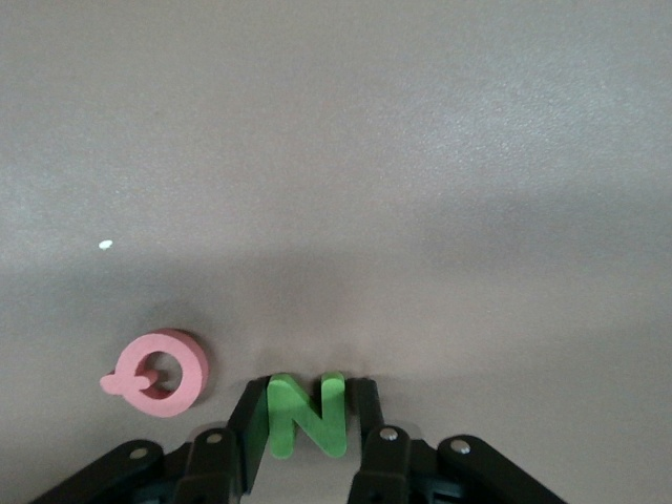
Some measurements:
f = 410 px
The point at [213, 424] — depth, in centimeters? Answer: 16.2 cm, roughly.
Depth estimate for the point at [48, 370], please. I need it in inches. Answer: It's 6.3 in away.
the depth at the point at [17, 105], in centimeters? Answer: Depth: 15.0 cm.
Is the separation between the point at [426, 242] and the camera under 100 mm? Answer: no
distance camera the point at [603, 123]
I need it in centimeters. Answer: Close to 14.9 cm.
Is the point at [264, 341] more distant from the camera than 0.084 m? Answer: yes
